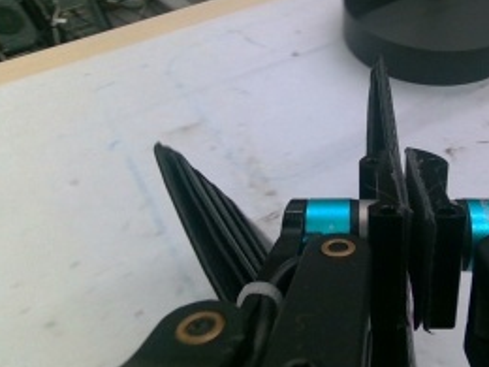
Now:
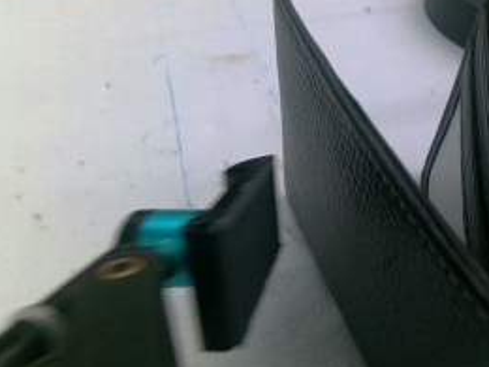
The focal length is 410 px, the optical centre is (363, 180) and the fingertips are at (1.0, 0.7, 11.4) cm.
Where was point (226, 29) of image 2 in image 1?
[170, 100]
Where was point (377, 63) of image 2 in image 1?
[316, 105]
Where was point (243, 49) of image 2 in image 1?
[192, 118]
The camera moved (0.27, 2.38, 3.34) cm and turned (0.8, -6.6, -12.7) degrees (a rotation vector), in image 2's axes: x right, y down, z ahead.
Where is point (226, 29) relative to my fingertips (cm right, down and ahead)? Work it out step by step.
In image 1: (170, 100)
Lens distortion: small
With the camera's turn undone = (170, 100) rotated by (-0.8, 6.6, 12.7) degrees = (245, 76)
Parallax in y = 76 - 29 = 47 px
Pixels from centre = 76 - 180 = -104 px
Depth = (focal length * move down - pixels from centre * move ahead) / parallax = (410 * 2.38 - (-104) * 3.34) / 47 = (975.8 - (-347.36)) / 47 = 1323.16 / 47 = 28.2 cm
Right of the camera ~ -9.4 cm
Down from the camera ~ -10.5 cm
From the fingertips = (right, down, depth) - fingertips = (-9.4, -10.5, 28.2) - (1.0, 0.7, 11.4) = (-10.4, -11.2, 16.8) cm
Is that point where the fingertips would close? no
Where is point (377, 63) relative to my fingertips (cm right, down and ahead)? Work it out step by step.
In image 1: (316, 105)
Lens distortion: small
With the camera's turn undone = (316, 105) rotated by (-0.8, 6.6, 12.7) degrees = (380, 108)
Parallax in y = 108 - 63 = 45 px
Pixels from centre = 108 - 180 = -72 px
Depth = (focal length * move down - pixels from centre * move ahead) / parallax = (410 * 2.38 - (-72) * 3.34) / 45 = (975.8 - (-240.48)) / 45 = 1216.28 / 45 = 27.0 cm
Right of the camera = (x - centre x) * depth / focal length = (377 - 363) * 27.0 / 410 = 0.9 cm
Down from the camera = (y - centre y) * depth / focal length = (63 - 180) * 27.0 / 410 = -7.7 cm
From the fingertips = (right, down, depth) - fingertips = (0.9, -7.7, 27.0) - (1.0, 0.7, 11.4) = (-0.1, -8.4, 15.6) cm
Is that point where the fingertips would close? no
